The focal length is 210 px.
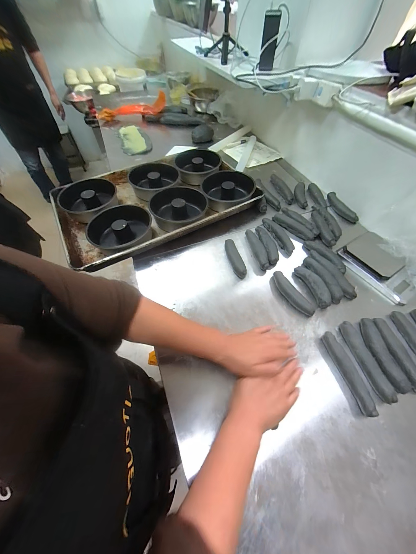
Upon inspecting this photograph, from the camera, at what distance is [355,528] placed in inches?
11.50

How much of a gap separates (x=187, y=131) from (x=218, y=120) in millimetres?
169

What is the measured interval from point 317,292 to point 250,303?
0.16 metres

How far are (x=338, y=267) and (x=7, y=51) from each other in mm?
2216

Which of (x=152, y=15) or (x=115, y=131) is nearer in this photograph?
(x=115, y=131)

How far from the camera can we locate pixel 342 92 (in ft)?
1.90

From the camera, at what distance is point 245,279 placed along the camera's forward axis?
53.2 centimetres

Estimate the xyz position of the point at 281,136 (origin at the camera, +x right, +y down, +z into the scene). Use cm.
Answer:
(32.2, -62.2, 91.0)

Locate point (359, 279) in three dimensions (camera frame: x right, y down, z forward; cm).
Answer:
(38.6, 0.5, 52.6)

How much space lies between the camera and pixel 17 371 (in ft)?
0.51

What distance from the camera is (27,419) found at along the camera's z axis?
156mm

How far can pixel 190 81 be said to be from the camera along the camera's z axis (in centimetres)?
126.0

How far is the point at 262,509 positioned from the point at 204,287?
39.3 centimetres

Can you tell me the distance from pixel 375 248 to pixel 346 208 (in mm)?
177

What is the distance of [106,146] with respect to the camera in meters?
0.94

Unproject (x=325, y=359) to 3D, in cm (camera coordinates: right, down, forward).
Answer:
(24.0, 16.9, 42.2)

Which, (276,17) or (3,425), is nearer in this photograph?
(3,425)

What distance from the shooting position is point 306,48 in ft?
2.52

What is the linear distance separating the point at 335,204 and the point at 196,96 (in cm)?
96.4

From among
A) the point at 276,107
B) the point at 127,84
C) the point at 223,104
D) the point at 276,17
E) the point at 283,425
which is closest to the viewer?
the point at 283,425

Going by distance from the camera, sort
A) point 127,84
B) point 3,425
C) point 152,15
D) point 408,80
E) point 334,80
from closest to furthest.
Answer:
point 3,425 → point 408,80 → point 334,80 → point 127,84 → point 152,15

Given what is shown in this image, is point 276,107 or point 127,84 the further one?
point 127,84

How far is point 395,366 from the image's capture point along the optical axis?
1.299 feet
